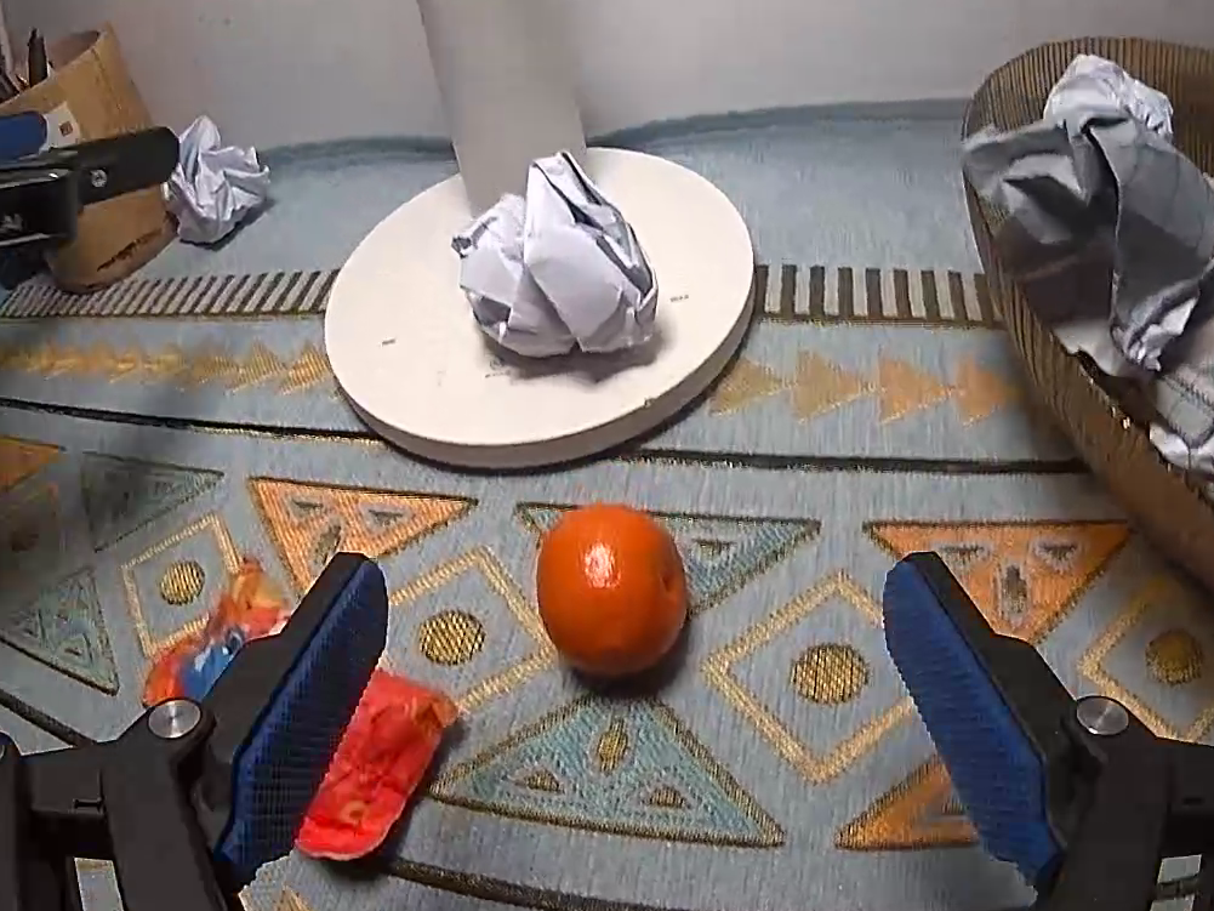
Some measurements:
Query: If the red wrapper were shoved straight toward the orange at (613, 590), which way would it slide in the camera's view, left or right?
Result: right
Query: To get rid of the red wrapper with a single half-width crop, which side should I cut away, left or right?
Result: left
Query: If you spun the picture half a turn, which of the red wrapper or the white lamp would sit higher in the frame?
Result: the red wrapper
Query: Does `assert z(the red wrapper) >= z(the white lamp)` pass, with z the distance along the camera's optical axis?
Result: no
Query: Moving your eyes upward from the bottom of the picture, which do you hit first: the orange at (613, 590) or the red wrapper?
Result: the red wrapper
